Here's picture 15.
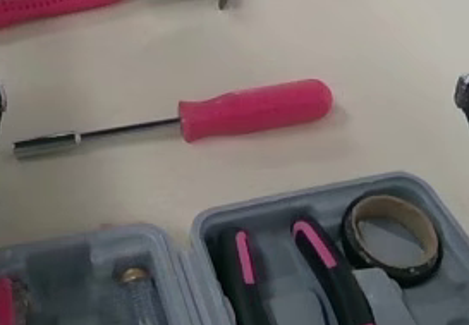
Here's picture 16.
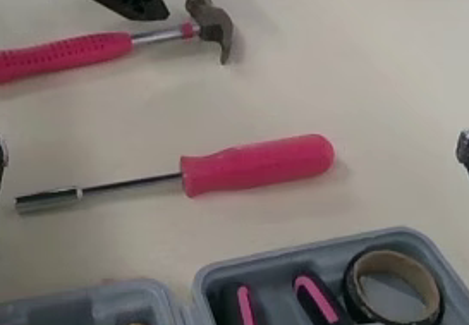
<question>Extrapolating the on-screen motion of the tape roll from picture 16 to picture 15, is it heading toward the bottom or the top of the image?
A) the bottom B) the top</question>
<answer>B</answer>
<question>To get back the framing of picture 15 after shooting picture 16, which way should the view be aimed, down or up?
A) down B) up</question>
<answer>A</answer>
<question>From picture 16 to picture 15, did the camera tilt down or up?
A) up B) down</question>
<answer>B</answer>
